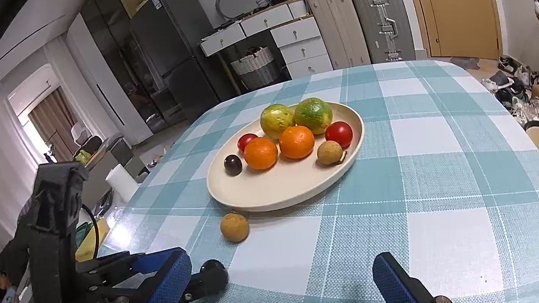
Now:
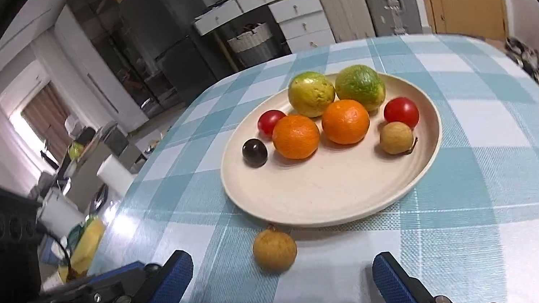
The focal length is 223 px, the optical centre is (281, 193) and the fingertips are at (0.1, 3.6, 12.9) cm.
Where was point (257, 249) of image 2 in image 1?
[222, 224]
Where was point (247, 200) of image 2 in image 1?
[224, 197]
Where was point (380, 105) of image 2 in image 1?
[327, 129]
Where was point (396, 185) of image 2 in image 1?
[323, 185]
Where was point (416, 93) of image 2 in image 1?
[355, 117]
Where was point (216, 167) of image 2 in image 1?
[205, 176]
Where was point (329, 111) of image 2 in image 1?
[284, 134]
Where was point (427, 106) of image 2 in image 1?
[360, 128]
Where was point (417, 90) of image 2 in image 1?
[356, 115]
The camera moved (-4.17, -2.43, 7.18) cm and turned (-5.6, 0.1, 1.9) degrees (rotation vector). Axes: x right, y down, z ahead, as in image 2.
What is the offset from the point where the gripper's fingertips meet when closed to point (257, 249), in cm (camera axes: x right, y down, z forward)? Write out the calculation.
Match in image 1: (222, 224)
Lens distortion: small
Without the rotation = (222, 224) rotated by (5.6, -0.1, -1.9) degrees = (223, 204)
Shift in y = 204 - 249 = -45 px
Pixels from centre = 204 - 193 = 11 px
Depth = (focal length × move down - pixels from centre × move ahead) / shift = (223 × (-2.43) - 11 × 7.18) / (-45) = (-541.89 - 78.98) / (-45) = -620.87 / (-45) = 13.8 cm
Right of the camera ≈ -1.6 cm
Down from the camera ≈ 3.6 cm
Offset = (right, down, depth) - fingertips = (-1.6, 3.6, 13.8) - (0.1, 3.6, 12.9) = (-1.7, 0.0, 0.9) cm
If I closed now, would that point be between the fingertips? maybe
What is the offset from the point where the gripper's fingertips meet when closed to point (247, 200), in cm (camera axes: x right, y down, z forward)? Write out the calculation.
Match in image 1: (224, 197)
Lens distortion: too large to triangulate
Depth by eye ≈ 17.6 cm
Right of the camera = (x - centre x) × depth / focal length = (247 - 281) × 17.6 / 223 = -2.7 cm
Down from the camera = (y - centre y) × depth / focal length = (200 - 193) × 17.6 / 223 = 0.6 cm
Offset = (right, down, depth) - fingertips = (-2.7, 0.6, 17.6) - (0.1, 3.6, 12.9) = (-2.8, -3.0, 4.7) cm
If I closed now, would that point be between the fingertips? no
